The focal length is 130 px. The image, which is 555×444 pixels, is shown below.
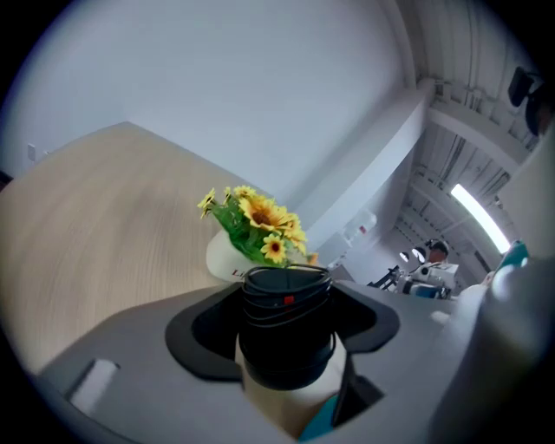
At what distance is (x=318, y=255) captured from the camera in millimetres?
1693

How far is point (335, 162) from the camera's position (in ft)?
3.378

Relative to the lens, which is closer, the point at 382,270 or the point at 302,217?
the point at 302,217

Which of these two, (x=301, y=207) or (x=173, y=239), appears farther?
(x=301, y=207)

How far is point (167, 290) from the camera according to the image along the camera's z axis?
145 mm

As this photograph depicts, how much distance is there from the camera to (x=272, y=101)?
54.6cm

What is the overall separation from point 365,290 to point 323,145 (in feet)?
3.417

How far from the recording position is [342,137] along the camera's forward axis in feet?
2.897

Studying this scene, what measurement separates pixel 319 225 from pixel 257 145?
807mm

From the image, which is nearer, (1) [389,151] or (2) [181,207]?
(2) [181,207]

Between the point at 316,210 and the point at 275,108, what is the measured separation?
0.791 metres

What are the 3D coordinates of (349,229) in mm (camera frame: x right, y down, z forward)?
(878, 101, 1533)

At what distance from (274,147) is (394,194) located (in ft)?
9.312

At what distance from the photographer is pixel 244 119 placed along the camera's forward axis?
1.840ft

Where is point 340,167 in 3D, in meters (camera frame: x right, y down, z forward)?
(0.517, -0.459, 1.020)

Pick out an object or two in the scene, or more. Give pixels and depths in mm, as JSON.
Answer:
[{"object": "black computer mouse", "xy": [286, 334], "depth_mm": 83}]

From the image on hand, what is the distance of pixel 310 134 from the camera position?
775mm

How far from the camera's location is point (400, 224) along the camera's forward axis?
3606 mm
